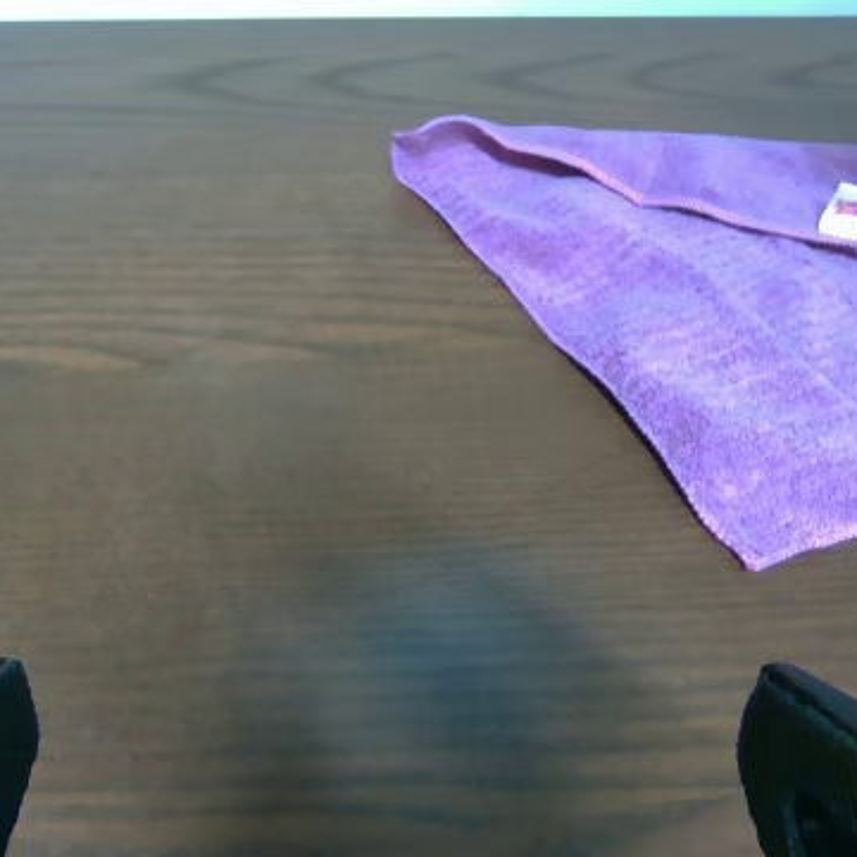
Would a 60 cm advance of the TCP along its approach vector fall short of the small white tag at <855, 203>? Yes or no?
No
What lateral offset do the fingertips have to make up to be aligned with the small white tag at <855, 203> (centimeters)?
24.6 cm right
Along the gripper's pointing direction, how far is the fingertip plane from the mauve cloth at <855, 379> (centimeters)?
22.8 cm
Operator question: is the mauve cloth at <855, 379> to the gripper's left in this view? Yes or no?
No
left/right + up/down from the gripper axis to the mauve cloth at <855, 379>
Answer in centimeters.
19.8 cm right; 5.0 cm down
